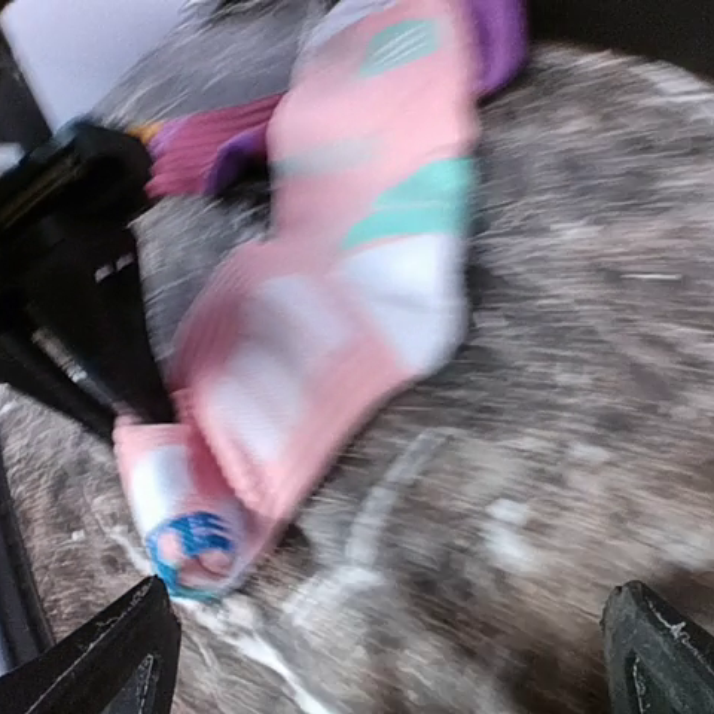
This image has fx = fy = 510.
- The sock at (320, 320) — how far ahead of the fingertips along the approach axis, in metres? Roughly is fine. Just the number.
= 0.08
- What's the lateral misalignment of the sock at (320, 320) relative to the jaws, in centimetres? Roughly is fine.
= left 2
